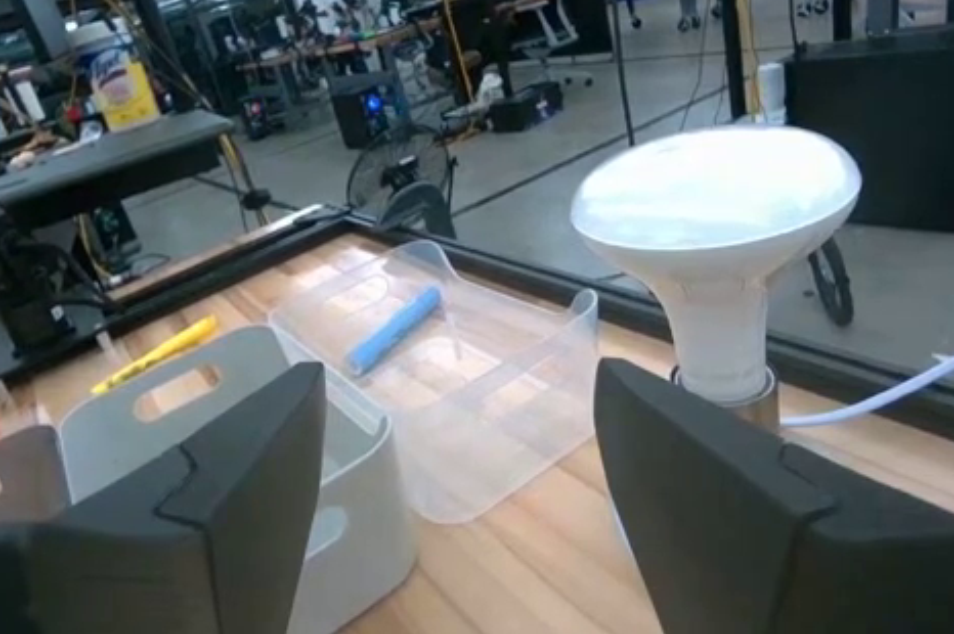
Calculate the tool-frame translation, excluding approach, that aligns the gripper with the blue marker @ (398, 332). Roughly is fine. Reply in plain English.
Shift 0.02 m left and 0.18 m down.
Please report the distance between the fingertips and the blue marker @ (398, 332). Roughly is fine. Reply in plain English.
Estimated at 0.43 m.
